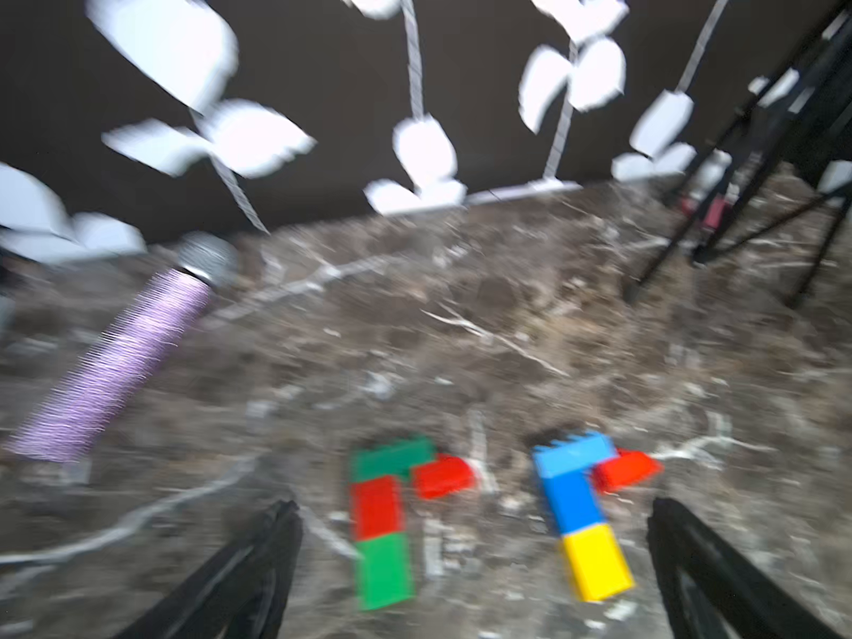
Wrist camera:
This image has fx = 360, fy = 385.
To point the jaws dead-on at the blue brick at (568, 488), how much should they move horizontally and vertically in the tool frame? The sideways and vertical offset from the gripper's axis to the blue brick at (568, 488) is 8 cm right and 16 cm down.
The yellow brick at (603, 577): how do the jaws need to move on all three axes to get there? Should be 10 cm right, 18 cm down and 8 cm forward.
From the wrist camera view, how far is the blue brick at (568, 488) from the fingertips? 22 cm.
